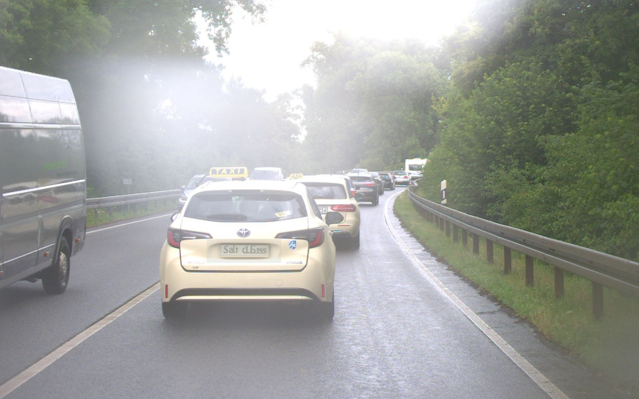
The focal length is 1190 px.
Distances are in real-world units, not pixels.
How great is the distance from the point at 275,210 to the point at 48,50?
31.3m

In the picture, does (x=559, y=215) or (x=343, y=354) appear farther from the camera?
(x=559, y=215)

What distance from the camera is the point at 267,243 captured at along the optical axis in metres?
11.1

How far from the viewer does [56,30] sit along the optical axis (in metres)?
35.9

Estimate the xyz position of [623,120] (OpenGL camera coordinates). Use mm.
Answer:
(5279, 1358, -20588)

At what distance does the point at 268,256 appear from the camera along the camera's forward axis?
11163 millimetres

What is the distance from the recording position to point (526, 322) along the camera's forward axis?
1240 centimetres

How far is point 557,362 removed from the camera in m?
9.70

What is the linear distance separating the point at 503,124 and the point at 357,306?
15884mm

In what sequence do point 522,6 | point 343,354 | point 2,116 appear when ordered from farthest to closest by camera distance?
1. point 522,6
2. point 2,116
3. point 343,354

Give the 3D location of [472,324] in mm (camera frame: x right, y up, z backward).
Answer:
(1527, -1238, -11858)

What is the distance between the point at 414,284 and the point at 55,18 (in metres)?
22.7

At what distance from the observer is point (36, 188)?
13.1 m

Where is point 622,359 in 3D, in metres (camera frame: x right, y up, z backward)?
(2.36, -1.23, -9.22)

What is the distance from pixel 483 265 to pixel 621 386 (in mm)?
9578

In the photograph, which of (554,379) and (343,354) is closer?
(554,379)

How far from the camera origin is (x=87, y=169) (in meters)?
15.4

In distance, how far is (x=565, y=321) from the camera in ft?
38.0

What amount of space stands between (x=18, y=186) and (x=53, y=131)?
213 centimetres

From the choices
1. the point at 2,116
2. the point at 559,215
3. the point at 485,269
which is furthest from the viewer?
the point at 559,215

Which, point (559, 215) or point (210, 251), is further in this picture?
point (559, 215)

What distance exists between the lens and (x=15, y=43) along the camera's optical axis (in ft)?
111

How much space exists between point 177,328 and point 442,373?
324 centimetres
